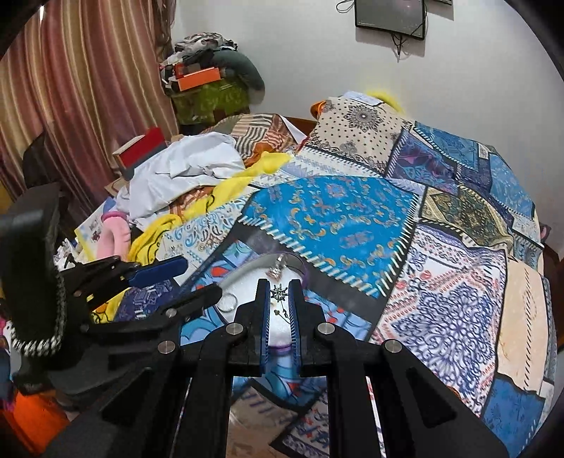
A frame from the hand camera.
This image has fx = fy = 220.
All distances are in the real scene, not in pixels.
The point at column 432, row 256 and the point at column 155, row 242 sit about 591mm from each other.
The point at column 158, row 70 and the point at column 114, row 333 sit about 1860mm from each other.
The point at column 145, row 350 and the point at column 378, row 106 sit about 729mm from each other.
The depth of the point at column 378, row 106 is 522mm.
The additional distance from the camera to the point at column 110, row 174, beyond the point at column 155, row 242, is 725mm.
